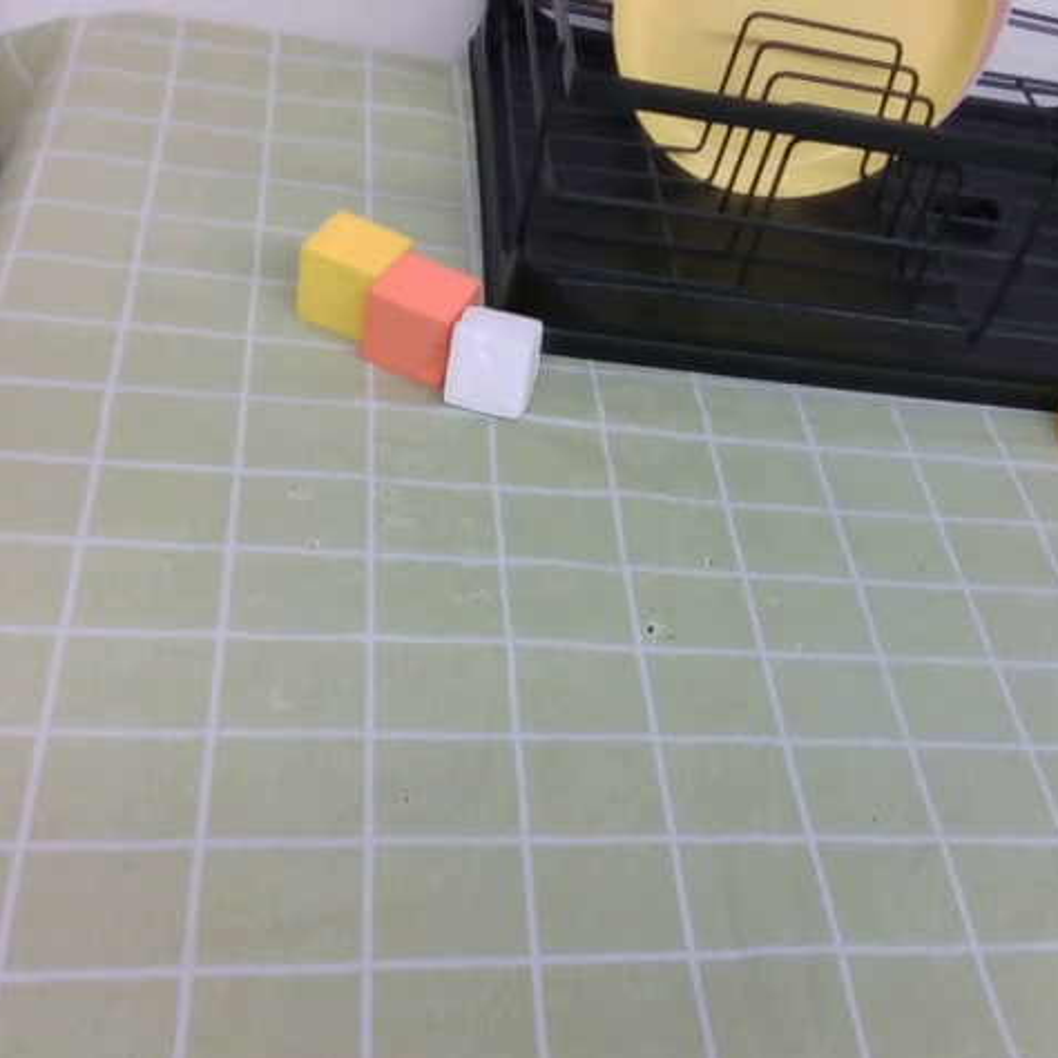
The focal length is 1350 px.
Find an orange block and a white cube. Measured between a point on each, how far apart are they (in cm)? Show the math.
Orange block: at (420, 295), depth ≈ 54.1 cm
White cube: at (494, 356), depth ≈ 53.6 cm
Gap in the image plane ≈ 3.9 cm
Depth gap = 54.1 - 53.6 = 0.5 cm
Straight-line distance = sqrt(gap in the image plane^2 + depth gap^2) = sqrt(3.9^2 + 0.5^2) = 3.9 cm
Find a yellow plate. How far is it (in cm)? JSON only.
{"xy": [672, 43], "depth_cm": 67.8}
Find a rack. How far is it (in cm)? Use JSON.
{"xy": [931, 302], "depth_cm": 65.5}
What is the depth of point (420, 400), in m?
0.549
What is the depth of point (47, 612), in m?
0.434
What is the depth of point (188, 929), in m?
0.374
